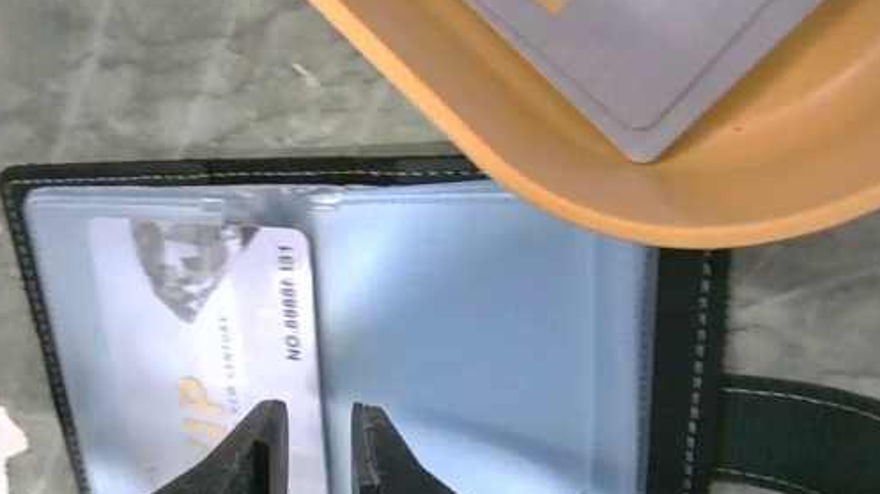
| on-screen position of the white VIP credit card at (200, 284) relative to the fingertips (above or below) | above |
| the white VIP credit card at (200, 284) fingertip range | 4 centimeters |
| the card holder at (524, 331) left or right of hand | right |
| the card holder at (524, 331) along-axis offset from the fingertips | 1 centimeter |
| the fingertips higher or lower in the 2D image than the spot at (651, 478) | higher |
